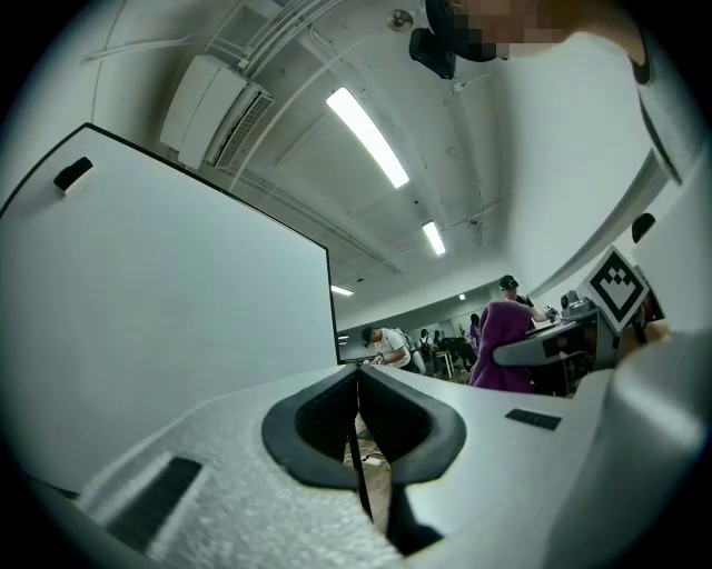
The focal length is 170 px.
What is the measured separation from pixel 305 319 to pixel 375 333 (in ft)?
6.153

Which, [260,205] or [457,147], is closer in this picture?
[457,147]

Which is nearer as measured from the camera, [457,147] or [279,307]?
[279,307]

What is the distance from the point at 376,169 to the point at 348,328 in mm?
4690

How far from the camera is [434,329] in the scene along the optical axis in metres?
4.704

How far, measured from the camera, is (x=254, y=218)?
1.837 ft

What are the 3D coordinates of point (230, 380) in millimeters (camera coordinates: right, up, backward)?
(-316, -251, -332)

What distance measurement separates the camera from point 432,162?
201.2cm

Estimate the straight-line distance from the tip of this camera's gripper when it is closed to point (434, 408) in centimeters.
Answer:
6.0

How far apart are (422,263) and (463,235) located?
55.39 inches

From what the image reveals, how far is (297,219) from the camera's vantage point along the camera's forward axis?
2.842 m

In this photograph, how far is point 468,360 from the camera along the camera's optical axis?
2.923 meters

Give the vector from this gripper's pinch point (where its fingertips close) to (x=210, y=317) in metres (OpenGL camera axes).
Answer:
(-0.379, -0.037, -0.238)

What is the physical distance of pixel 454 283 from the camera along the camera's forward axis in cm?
407.9

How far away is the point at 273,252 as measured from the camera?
0.591m

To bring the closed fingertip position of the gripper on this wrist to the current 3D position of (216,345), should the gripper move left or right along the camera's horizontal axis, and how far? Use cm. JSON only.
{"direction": "left", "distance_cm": 35.8}

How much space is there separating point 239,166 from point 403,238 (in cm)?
329.0

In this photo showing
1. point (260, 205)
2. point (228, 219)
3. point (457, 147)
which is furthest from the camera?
point (260, 205)

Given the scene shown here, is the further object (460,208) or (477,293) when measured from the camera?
(477,293)

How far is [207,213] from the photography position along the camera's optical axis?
15.96 inches

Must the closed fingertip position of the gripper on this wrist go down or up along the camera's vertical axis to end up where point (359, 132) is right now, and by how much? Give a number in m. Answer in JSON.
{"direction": "up", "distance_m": 1.382}

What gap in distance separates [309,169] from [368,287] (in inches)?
155.87

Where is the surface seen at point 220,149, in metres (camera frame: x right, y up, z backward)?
(-1.264, 1.247, -1.070)

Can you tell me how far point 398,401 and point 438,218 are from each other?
346.1cm

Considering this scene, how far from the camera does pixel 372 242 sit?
3650mm

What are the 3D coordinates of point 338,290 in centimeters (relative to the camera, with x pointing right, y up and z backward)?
(-43.9, -22.5, -434.5)

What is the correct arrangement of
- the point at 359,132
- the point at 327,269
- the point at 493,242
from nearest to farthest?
1. the point at 327,269
2. the point at 359,132
3. the point at 493,242
